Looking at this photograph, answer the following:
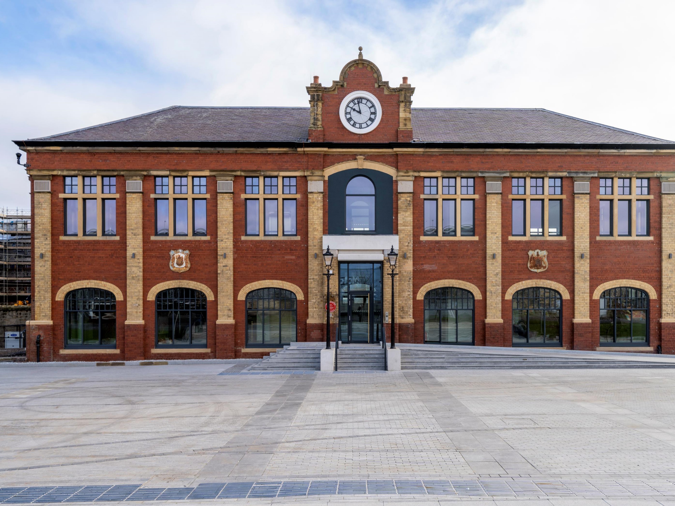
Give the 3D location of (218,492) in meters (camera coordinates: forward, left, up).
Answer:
(6.88, 1.71, -3.44)

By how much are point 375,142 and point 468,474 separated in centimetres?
1587

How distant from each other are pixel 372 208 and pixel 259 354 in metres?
8.07

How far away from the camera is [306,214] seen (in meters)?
20.8

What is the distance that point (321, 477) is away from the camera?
24.2ft

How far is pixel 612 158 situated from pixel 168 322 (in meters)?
20.8

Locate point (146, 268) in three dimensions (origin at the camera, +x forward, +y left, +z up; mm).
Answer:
(20806, 8237, -678)

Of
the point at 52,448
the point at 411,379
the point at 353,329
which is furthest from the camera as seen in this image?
the point at 353,329

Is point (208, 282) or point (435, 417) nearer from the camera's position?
point (435, 417)

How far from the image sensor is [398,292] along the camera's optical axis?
20.4 metres

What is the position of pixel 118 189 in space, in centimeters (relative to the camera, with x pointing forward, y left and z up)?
(2097, 949, 275)

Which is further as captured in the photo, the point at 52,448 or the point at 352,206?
the point at 352,206

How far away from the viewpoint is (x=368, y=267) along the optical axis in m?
20.6

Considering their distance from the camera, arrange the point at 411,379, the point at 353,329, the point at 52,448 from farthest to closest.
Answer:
the point at 353,329 > the point at 411,379 > the point at 52,448

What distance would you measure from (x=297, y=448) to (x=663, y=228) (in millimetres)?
19714

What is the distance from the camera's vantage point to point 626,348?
2039cm

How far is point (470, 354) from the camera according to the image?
720 inches

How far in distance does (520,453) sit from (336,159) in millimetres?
15103

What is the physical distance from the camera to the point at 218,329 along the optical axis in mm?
20522

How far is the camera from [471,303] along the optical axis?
20728 millimetres

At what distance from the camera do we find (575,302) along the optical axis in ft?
66.9

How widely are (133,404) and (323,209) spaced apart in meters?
11.1

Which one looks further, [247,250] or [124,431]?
[247,250]
